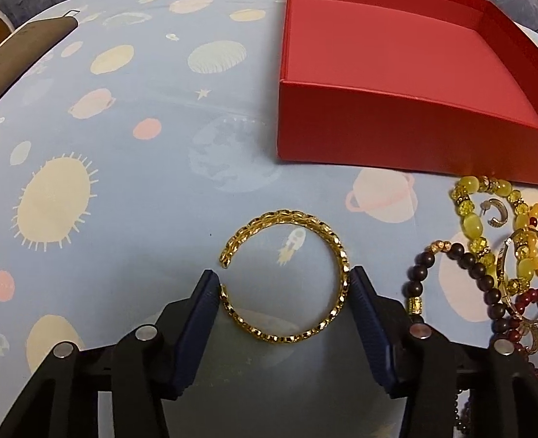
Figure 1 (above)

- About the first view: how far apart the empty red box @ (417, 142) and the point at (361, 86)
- Around 3 in.
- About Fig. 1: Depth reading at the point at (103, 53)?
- Around 9 in.
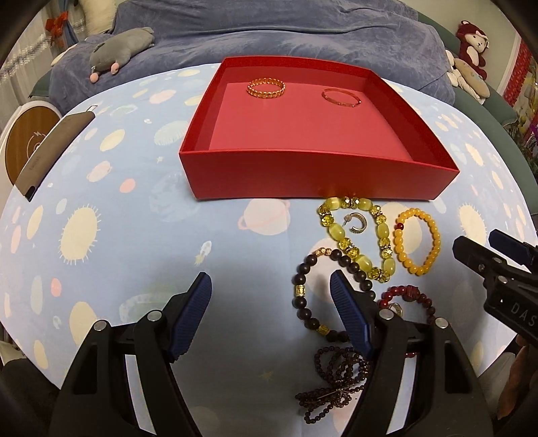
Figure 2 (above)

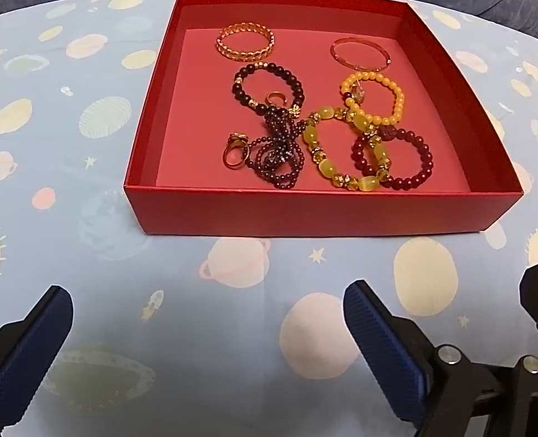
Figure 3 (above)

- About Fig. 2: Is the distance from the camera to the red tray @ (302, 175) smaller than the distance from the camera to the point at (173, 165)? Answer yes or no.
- Yes.
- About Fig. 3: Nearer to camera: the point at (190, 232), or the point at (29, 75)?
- The point at (190, 232).
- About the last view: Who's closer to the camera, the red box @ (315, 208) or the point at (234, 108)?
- The red box @ (315, 208).
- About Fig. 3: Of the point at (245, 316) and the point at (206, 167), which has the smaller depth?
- The point at (245, 316).
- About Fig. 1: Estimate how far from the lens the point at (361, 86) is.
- Around 7 in.
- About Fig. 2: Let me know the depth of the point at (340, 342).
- Around 4 in.
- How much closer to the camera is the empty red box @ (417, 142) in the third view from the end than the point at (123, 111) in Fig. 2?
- 5 in.
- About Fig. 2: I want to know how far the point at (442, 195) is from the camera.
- Around 7 in.
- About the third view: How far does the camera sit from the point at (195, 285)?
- Around 7 in.
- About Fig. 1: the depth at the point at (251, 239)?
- Around 5 in.
